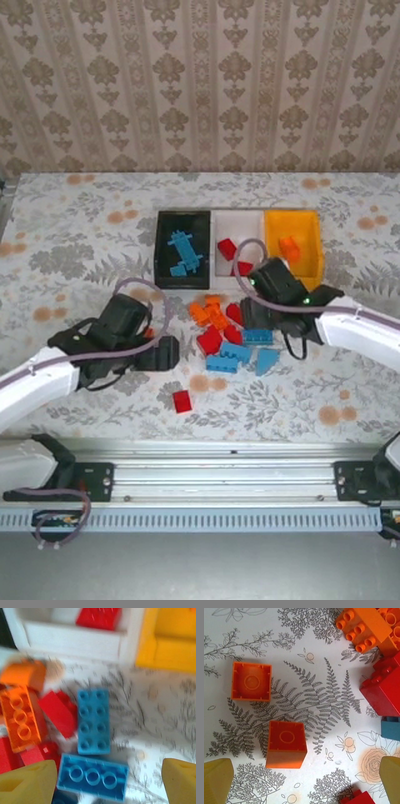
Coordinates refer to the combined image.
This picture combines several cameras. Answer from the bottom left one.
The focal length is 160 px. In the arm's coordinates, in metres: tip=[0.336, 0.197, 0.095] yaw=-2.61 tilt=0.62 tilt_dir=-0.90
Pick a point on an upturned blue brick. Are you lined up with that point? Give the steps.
Upturned blue brick: at (93, 776)
Spot straight below the gripper: (115, 752)
Offset right in the image ≈ -0.020 m
Offset up in the image ≈ -0.020 m
Image right, in the arm's axes = (cos(yaw), sin(yaw)) = (cos(-2.61), sin(-2.61)) = (-0.862, -0.507)
Image up, in the arm's axes = (-sin(yaw), cos(yaw)) = (0.507, -0.862)
Move = offset right × image right + offset up × image up = -0.020 × (-0.862, -0.507) + (-0.020) × (0.507, -0.862) = (0.007, 0.027) m
Goal = tip + move = (0.336, 0.197) + (0.007, 0.027) = (0.343, 0.224) m
Length of the move = √(0.007² + 0.027²) = 0.028 m
Lined up (within 0.02 m)? 0.028 ≥ 0.02, so no
